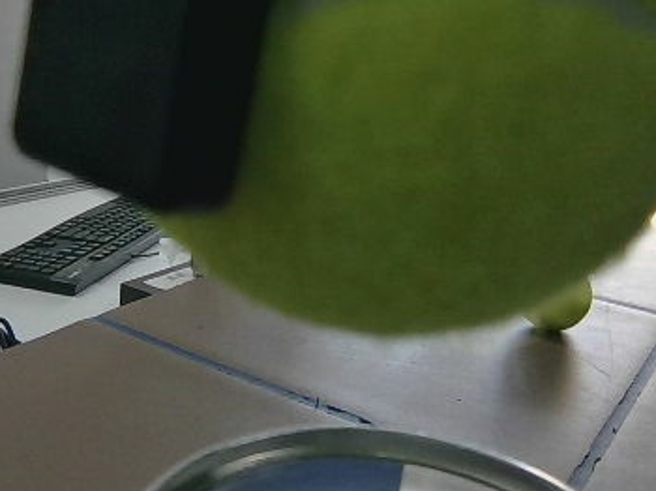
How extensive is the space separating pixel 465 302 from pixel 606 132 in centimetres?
2.7

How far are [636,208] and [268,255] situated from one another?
0.157 feet

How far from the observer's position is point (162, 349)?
689mm

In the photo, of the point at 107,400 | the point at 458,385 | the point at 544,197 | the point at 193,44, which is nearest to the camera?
the point at 193,44

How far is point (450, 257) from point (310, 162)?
21 millimetres

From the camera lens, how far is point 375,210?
0.104 m

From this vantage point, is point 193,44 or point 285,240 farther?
point 285,240

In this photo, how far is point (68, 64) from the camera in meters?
0.091

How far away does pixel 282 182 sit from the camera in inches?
4.05

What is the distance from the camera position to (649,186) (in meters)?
0.111

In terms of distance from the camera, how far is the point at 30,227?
129.7 centimetres

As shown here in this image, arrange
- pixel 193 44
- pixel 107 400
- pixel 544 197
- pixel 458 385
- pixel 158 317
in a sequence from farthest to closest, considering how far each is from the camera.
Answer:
pixel 158 317, pixel 458 385, pixel 107 400, pixel 544 197, pixel 193 44

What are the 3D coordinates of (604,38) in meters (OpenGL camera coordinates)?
(0.031, 0.023, -0.099)

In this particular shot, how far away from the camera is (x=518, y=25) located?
3.84 inches

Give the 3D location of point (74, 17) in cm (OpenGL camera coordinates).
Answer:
(-2.7, 2.4, -8.9)

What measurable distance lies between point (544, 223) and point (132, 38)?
5.4cm

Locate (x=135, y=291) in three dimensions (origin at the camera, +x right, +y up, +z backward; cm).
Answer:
(-20.2, -4.8, -90.9)

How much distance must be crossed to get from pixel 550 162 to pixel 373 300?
1.07 inches

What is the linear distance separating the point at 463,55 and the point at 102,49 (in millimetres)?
39

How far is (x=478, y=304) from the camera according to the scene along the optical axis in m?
0.113

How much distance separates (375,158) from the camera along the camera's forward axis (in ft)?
0.331

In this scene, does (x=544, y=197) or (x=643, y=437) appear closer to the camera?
(x=544, y=197)

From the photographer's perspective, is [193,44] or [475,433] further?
[475,433]
